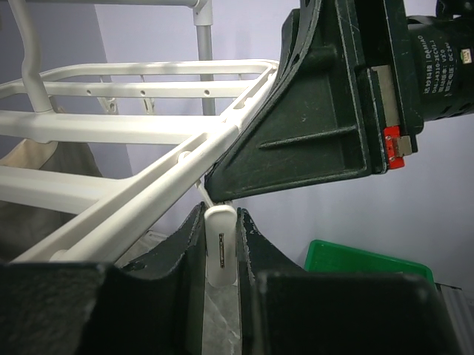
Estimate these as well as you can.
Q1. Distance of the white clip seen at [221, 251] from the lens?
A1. Around 0.129 meters.

